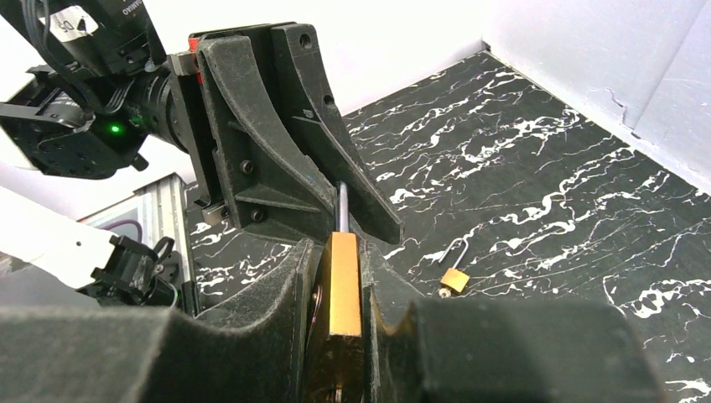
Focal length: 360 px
(1) From where this photo was taken, how far away is the surface at (644, 202)? Round it.
Solution: roughly 0.49 m
(2) From where this photo was taken, how far away is the surface at (506, 54)? Round it.
Solution: roughly 0.76 m
(3) From where this photo was taken, how far away is the surface at (213, 285)? Round it.
Solution: roughly 0.57 m
(4) From where this photo was taken, how far away is the surface at (689, 387)? Round it.
Solution: roughly 0.36 m
